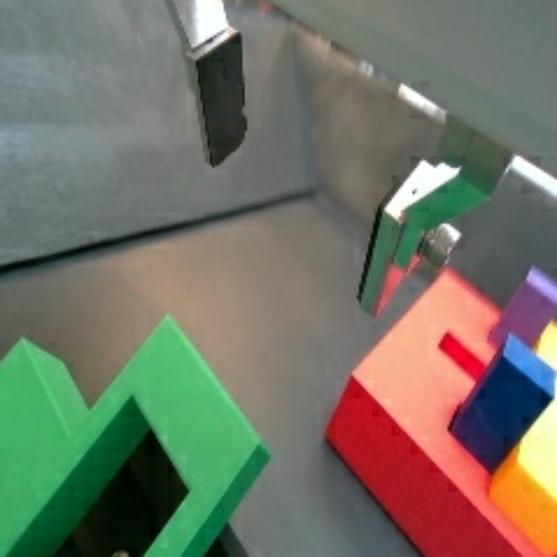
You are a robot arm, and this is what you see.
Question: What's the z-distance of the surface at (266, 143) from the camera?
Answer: 50.3 centimetres

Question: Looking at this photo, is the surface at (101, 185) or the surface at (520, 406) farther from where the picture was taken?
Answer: the surface at (101, 185)

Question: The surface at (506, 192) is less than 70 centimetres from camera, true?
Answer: yes

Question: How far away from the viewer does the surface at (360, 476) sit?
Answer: 26.0 centimetres

